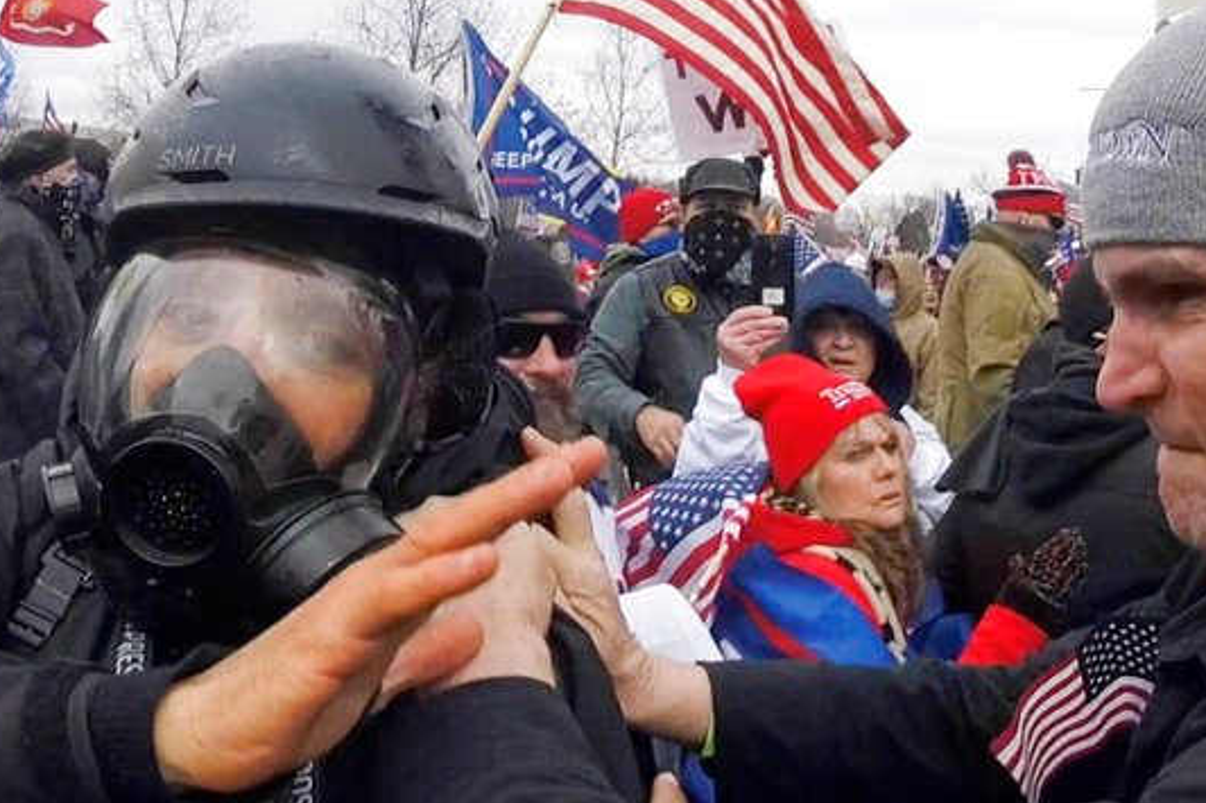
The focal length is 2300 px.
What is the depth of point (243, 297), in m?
1.32
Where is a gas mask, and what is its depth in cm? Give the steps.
Pixel: (236, 430)
Opposite edges: (164, 634), (304, 258)
Size in the image = sqrt((304 - 164)**2 + (634 - 258)**2) = 401 px
Actual size ~ 22.2 cm
Depth = focal length * actual size / size in the image = 2300 * 22.2 / 401 = 127.3 cm
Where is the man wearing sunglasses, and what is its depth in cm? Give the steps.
Pixel: (539, 331)
Opposite edges: (514, 234), (566, 442)
Size in the image = sqrt((566 - 514)**2 + (442 - 234)**2) = 214 px
Actual size ~ 27.9 cm
Depth = focal length * actual size / size in the image = 2300 * 27.9 / 214 = 299.9 cm
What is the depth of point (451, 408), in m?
1.48
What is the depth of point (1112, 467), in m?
2.43
